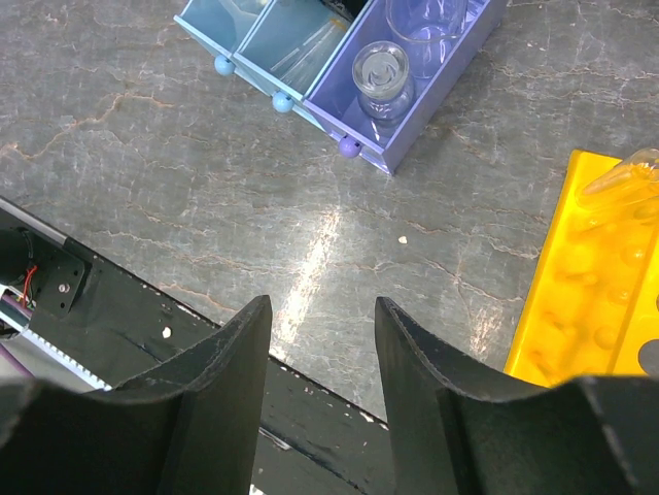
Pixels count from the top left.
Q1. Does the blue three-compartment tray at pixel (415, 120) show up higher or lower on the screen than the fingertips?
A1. higher

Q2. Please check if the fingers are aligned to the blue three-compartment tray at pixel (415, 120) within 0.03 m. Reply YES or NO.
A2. NO

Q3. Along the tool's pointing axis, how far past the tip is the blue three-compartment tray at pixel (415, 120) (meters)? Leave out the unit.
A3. 0.193

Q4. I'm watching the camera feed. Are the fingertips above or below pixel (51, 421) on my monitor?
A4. above

